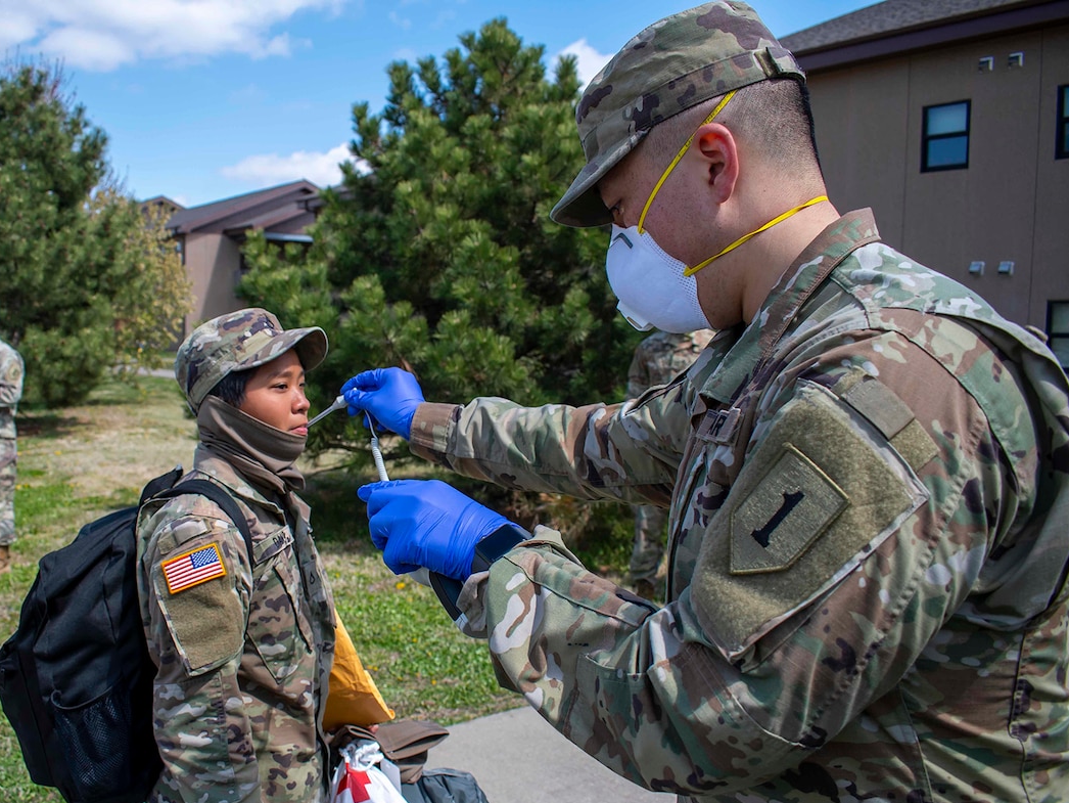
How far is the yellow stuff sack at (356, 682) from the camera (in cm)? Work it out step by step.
Edge pixels: (336, 614), (394, 717)
Actual size ≈ 34.0 cm
Size in the image = sqrt((394 - 336)^2 + (717 - 614)^2) = 118 px
Focal length ≈ 900 px
Depth = focal length * actual size / size in the image = 900 * 34.0 / 118 = 259.3 cm
